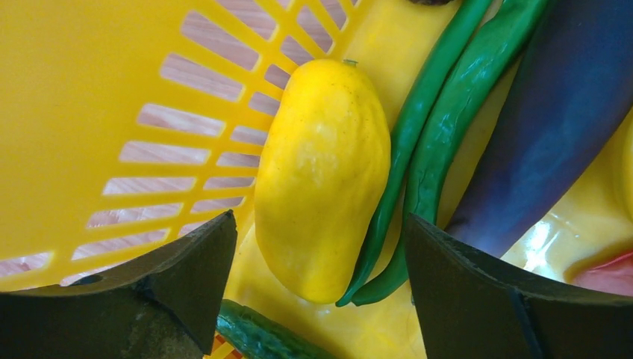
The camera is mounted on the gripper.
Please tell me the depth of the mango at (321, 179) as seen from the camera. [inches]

roughly 5.5 inches

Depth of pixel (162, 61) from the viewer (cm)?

roughly 10.4 centimeters

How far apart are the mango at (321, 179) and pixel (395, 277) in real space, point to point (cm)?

roughly 7.4 centimeters

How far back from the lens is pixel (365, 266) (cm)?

roughly 17.9 centimeters

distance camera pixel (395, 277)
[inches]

roughly 6.8 inches

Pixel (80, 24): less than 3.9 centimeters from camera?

no

